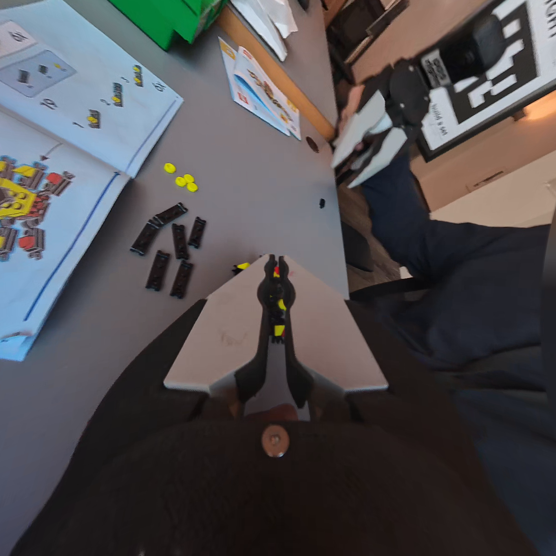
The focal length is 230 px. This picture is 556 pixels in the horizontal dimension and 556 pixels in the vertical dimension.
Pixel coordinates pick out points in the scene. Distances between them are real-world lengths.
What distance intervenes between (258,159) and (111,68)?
0.154m

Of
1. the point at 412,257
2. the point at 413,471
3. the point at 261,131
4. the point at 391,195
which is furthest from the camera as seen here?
the point at 412,257

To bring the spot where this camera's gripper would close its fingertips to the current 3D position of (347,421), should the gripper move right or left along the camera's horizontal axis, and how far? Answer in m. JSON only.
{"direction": "right", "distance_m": 0.017}

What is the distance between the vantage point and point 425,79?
29.2 centimetres

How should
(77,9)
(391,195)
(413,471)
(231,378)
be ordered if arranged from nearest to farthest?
(413,471)
(231,378)
(77,9)
(391,195)

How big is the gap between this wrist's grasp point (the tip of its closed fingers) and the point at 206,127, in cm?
19.1

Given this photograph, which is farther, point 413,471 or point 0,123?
point 0,123

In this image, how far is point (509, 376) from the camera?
25.7cm

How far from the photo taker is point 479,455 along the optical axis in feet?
0.766

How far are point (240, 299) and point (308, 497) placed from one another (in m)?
0.065

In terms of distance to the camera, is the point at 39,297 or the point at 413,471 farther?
the point at 39,297

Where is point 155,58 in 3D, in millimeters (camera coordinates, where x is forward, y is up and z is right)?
(237, 223, -124)

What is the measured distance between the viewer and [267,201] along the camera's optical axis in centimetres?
27.2

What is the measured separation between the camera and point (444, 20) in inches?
147.67

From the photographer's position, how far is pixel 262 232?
0.806 ft

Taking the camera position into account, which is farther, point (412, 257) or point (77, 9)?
point (412, 257)

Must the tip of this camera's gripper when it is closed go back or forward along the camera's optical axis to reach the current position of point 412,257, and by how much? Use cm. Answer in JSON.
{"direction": "forward", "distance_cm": 30.8}

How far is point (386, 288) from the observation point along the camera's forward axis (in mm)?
520

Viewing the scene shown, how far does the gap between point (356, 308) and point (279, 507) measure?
65mm

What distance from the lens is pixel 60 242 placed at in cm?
11.7

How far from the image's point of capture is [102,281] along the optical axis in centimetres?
13.5

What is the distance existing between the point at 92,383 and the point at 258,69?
0.481 metres

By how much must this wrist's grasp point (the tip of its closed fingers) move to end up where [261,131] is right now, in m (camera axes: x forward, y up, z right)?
(0.174, 0.189, -0.022)

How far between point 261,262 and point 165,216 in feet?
0.327

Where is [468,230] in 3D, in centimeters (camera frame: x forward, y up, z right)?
(40.2, 8.3, 32.9)

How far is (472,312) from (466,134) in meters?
0.573

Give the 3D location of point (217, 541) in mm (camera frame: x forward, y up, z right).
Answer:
(38, -43, -10)
